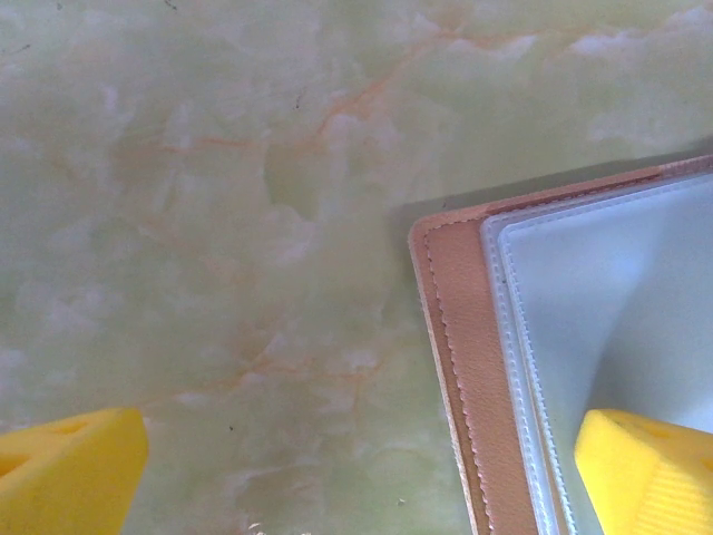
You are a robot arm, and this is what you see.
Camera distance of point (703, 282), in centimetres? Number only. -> 9.4
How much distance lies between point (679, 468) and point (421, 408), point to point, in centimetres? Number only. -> 5.0
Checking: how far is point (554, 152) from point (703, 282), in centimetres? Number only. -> 4.3
